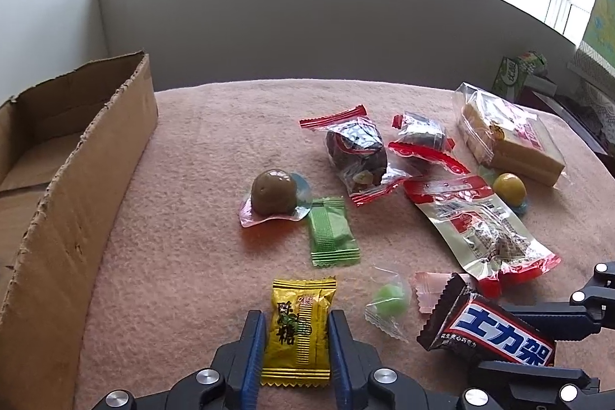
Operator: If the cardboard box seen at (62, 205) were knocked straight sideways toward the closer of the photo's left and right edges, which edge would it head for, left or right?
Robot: left
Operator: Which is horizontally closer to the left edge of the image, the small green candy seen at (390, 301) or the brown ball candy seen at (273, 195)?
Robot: the brown ball candy
